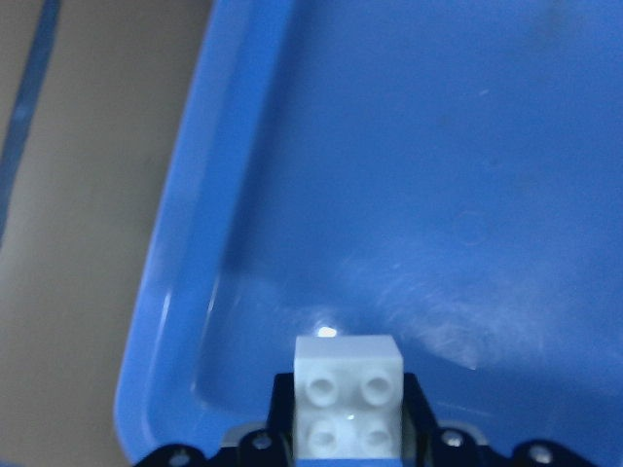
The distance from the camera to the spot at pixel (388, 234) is 21.3 centimetres.
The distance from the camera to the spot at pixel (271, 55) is 19.9 centimetres.
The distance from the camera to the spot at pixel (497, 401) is 22.3 centimetres.
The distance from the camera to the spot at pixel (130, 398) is 19.4 centimetres.
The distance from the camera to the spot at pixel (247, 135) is 20.3 centimetres.
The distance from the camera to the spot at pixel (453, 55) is 20.2 centimetres.
